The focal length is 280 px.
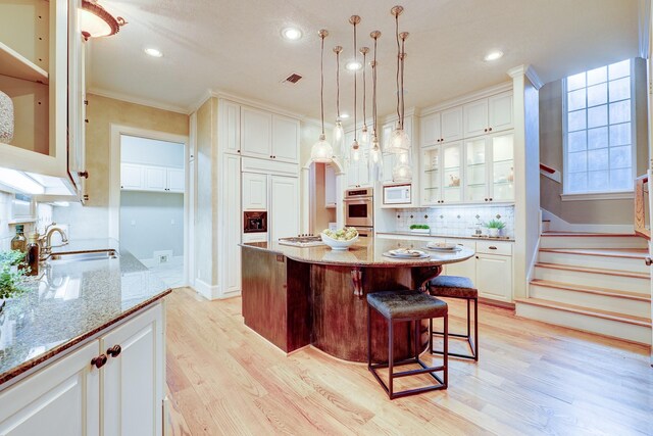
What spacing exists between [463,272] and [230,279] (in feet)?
10.5

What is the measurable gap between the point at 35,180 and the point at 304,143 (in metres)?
3.74

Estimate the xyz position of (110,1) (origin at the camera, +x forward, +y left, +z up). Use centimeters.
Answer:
(216, 165, 165)

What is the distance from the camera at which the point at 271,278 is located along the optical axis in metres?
2.49

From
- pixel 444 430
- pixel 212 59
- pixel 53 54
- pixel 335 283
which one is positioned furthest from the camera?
pixel 212 59

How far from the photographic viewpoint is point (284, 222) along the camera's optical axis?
4461 mm

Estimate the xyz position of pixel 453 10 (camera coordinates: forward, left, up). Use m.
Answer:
(2.31, -1.04, 1.70)

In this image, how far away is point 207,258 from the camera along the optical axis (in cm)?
393

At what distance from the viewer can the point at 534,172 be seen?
3.53 metres

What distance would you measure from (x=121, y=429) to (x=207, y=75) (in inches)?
137

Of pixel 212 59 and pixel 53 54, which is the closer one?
pixel 53 54

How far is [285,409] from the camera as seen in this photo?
5.53 ft

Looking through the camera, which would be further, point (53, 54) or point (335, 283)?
point (335, 283)

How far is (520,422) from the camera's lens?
1.56 metres

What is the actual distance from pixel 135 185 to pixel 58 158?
587 centimetres

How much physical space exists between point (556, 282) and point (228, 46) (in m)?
4.46

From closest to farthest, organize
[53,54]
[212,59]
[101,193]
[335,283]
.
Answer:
[53,54]
[335,283]
[212,59]
[101,193]

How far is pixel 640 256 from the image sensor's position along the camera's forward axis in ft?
9.71

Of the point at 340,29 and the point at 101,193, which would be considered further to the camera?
the point at 101,193

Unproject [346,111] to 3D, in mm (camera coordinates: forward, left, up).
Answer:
(4609, -325, 1732)

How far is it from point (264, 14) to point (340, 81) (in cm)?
134

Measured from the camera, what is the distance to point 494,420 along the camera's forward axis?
5.17 feet

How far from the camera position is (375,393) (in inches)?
71.8
